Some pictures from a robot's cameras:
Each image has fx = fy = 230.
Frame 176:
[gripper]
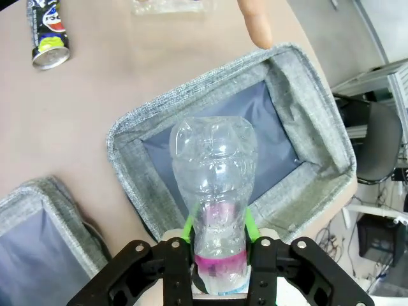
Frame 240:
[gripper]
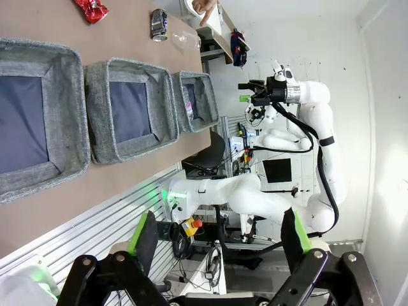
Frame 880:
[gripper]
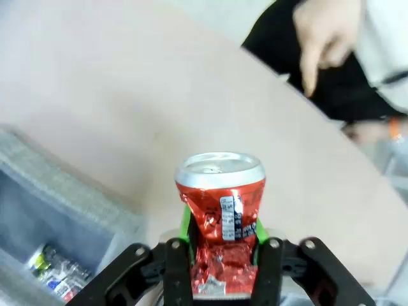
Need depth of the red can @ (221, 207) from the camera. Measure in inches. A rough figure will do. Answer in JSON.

{"value_in": 4}

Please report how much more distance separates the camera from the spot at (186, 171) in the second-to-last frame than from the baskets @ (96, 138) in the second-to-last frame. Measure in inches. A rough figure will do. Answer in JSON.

{"value_in": 60}

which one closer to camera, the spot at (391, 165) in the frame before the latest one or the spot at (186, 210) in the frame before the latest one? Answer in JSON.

{"value": "spot at (186, 210) in the frame before the latest one"}

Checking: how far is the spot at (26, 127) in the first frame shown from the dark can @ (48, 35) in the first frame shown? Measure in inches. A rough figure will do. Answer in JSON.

{"value_in": 5}

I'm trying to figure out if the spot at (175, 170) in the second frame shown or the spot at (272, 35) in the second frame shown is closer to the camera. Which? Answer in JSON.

{"value": "spot at (175, 170) in the second frame shown"}

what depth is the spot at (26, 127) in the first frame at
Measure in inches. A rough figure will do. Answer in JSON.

{"value_in": 9}

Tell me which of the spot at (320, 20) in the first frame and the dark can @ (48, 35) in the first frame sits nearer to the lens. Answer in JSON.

{"value": "dark can @ (48, 35) in the first frame"}

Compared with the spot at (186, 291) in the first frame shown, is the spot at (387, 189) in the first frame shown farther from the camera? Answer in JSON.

{"value": true}

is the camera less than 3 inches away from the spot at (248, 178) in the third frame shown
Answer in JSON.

{"value": false}

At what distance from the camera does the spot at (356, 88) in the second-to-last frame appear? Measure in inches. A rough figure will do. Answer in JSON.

{"value_in": 112}

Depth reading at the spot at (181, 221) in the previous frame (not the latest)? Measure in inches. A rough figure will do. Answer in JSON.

{"value_in": 41}

